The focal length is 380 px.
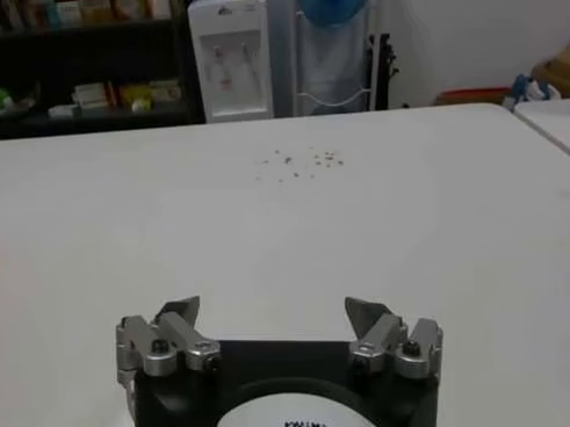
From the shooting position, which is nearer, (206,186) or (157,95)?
(206,186)

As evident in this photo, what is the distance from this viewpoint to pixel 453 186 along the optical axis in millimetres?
439

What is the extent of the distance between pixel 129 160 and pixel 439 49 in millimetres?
1806

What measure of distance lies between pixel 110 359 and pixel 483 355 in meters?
0.263

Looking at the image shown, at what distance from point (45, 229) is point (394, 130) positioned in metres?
0.481

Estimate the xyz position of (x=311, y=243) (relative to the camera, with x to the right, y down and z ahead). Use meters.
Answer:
(0.025, 0.029, 0.372)

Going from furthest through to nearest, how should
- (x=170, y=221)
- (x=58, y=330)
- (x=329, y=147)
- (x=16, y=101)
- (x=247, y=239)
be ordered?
(x=16, y=101)
(x=329, y=147)
(x=170, y=221)
(x=247, y=239)
(x=58, y=330)

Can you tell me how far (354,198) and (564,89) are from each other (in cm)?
177.4

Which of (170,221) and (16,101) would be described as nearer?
(170,221)

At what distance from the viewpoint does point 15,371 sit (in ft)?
0.869

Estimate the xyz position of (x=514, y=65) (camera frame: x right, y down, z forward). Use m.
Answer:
(1.120, -0.724, 1.945)

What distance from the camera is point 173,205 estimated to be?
43.8cm

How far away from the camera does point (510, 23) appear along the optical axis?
6.020 feet

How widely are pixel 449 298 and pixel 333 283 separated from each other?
0.295 ft

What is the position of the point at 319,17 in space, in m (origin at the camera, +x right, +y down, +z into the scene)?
(0.126, -0.723, 1.418)

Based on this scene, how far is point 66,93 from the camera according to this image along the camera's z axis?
6.244 feet

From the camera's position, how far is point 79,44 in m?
1.780

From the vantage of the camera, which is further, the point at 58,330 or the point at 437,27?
the point at 437,27

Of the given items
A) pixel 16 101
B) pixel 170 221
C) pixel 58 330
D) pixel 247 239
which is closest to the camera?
pixel 58 330

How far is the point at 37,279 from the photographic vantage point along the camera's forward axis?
1.138 feet

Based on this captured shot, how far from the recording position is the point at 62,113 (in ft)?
5.696

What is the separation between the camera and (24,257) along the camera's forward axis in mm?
374

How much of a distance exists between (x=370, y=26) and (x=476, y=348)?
1823 mm
